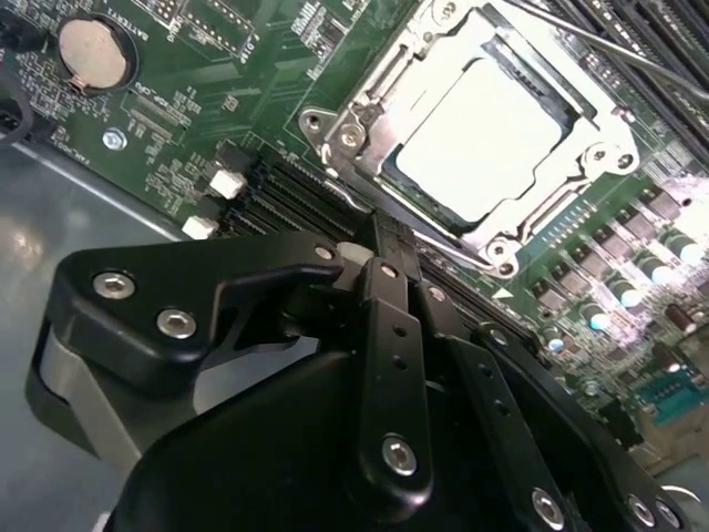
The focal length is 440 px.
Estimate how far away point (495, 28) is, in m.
0.129
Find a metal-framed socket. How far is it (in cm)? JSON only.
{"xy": [355, 133], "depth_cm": 14.6}
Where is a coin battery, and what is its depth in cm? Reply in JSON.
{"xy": [90, 50], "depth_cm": 13.3}
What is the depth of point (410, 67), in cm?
13.4
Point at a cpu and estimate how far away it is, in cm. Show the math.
Pixel: (482, 137)
Edge pixels: (437, 200), (528, 92)
Apparent size = sqrt((528 - 437)**2 + (200 - 92)**2) = 141 px
True size ~ 4.4 cm
Depth = focal length * true size / apparent size = 440 * 4.4 / 141 = 13.7 cm
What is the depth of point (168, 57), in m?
0.140
